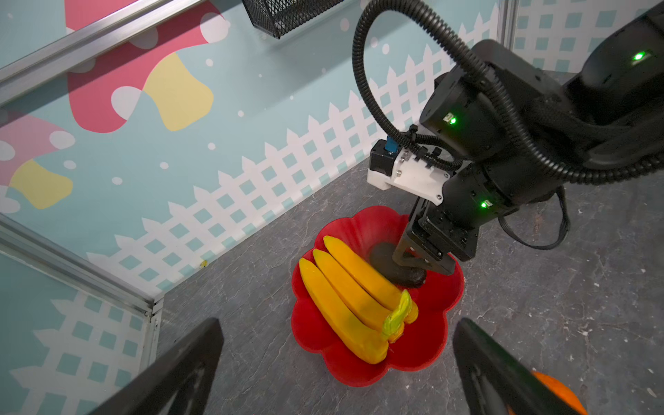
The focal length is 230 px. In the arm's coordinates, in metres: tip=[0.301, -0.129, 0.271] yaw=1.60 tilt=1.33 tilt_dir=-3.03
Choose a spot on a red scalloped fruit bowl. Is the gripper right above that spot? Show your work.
Red scalloped fruit bowl: at (424, 344)
Going straight down, the gripper lands: below the image
Error right in the image ≈ 0.033 m
Error up in the image ≈ 0.061 m
Image right, in the arm's axes = (cos(yaw), sin(yaw)) = (cos(1.60), sin(1.60)) = (-0.029, 1.000)
Image up, in the arm's axes = (-sin(yaw), cos(yaw)) = (-1.000, -0.029)
Move = error right · image right + error up · image up = 0.033 · (-0.029, 1.000) + 0.061 · (-1.000, -0.029) = (-0.062, 0.031) m
Target = tip + move = (0.301, -0.129) + (-0.062, 0.031) = (0.239, -0.098) m
Length of the move = √((-0.062)² + 0.031²) = 0.069 m
Lined up (within 0.02 m)? 0.069 ≥ 0.02, so no
